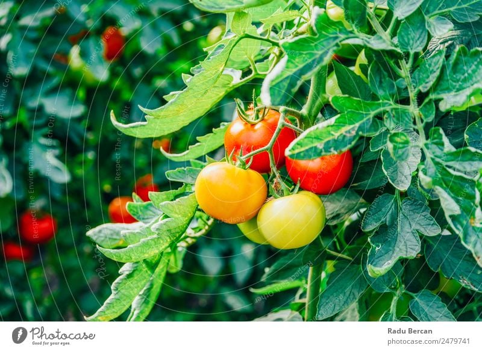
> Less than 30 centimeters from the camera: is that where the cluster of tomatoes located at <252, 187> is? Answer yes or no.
no
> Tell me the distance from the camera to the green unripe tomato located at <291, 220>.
Depth: 75.7 centimeters.
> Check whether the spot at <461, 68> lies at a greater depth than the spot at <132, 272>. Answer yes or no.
no
